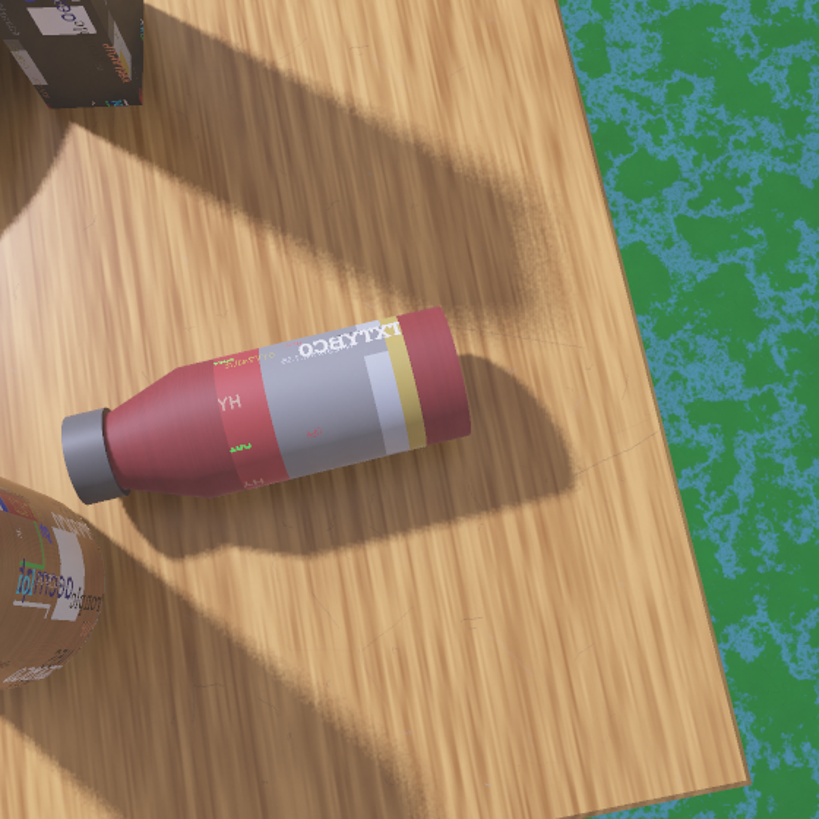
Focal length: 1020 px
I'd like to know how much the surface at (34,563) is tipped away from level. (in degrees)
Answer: 90
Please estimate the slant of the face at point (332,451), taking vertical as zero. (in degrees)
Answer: 29
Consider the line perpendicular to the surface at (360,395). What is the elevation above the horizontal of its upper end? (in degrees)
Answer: 74
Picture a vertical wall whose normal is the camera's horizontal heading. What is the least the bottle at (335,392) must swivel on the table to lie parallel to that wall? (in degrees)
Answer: 14
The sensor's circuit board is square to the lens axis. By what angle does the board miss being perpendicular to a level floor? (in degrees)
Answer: 77
